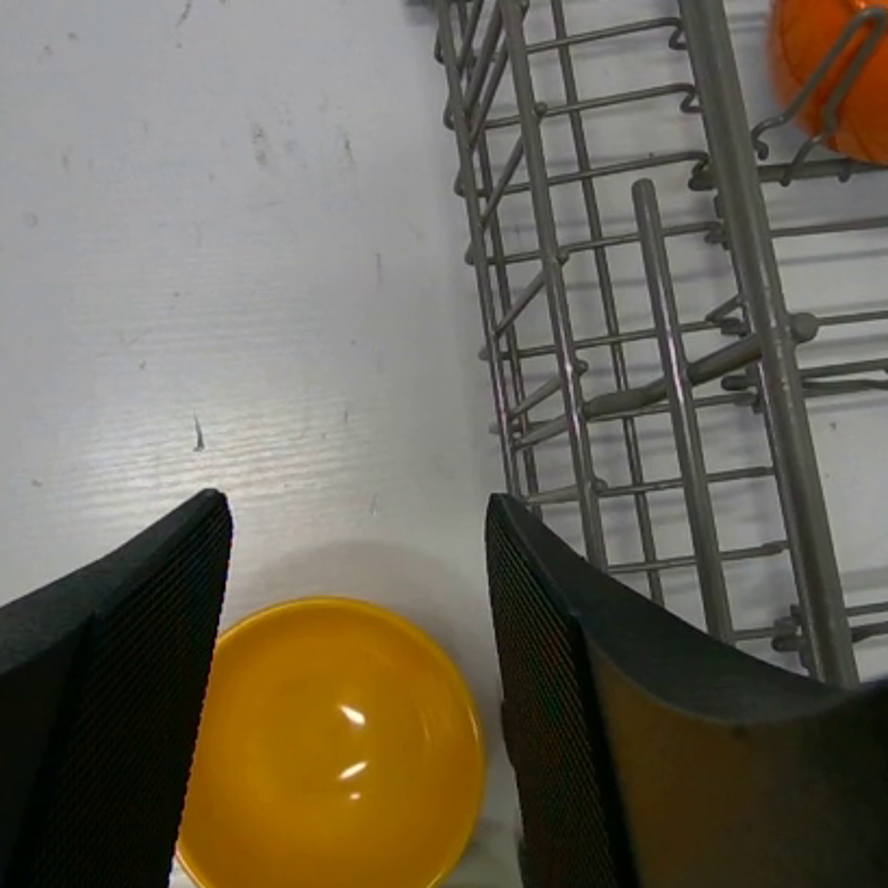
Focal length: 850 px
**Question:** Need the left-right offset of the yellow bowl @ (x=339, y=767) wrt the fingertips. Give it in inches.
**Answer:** 0.5 inches left

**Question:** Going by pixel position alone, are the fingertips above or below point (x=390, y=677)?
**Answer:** Above

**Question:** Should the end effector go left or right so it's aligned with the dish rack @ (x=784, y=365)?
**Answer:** Right

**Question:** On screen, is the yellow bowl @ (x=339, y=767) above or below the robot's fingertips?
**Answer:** Below

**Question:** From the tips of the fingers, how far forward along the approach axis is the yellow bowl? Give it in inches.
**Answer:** 0.7 inches

